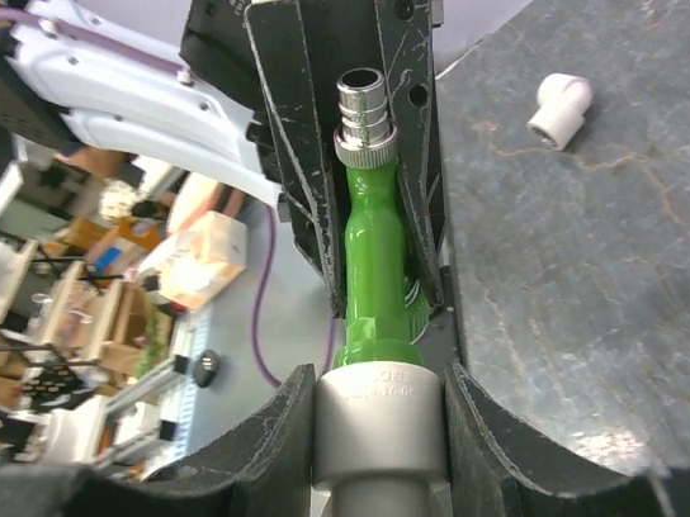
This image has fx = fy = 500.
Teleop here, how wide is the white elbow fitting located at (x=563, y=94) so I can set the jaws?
0.041 m.
